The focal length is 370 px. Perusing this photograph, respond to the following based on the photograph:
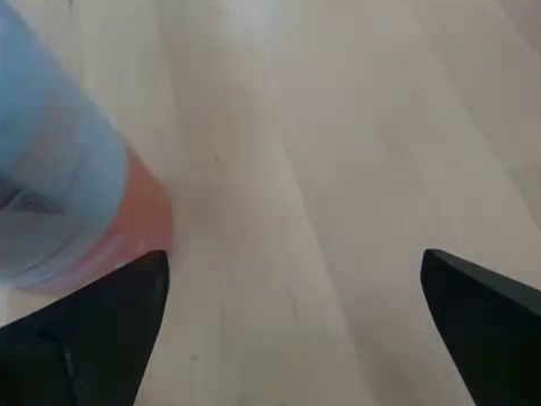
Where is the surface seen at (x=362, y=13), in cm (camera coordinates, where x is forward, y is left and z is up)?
(21.3, -5.2, 10.9)

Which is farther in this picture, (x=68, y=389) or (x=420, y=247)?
(x=420, y=247)

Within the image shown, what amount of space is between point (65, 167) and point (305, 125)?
119 millimetres

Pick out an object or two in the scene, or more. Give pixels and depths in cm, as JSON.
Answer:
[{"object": "can", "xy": [0, 168], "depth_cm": 8.0}]

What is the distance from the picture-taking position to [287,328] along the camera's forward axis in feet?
0.503

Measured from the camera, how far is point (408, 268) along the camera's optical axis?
15.9 cm

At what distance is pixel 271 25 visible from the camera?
213 mm

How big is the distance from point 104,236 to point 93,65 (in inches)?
5.25

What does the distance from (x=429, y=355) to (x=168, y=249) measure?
4.61 inches

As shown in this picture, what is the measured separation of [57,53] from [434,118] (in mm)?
215

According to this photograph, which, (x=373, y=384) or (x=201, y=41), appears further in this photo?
(x=201, y=41)

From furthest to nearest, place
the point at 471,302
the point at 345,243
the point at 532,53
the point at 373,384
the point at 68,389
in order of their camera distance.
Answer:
1. the point at 532,53
2. the point at 345,243
3. the point at 373,384
4. the point at 471,302
5. the point at 68,389

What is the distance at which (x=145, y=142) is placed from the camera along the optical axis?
0.622ft

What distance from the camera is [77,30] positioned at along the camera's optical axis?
22.2 centimetres

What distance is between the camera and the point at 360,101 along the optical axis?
19.1cm

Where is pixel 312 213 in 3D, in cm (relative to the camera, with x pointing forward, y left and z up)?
(17.1, -1.9, -0.5)

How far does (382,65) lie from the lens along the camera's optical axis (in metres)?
0.198

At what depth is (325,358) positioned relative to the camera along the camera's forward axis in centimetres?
14.8
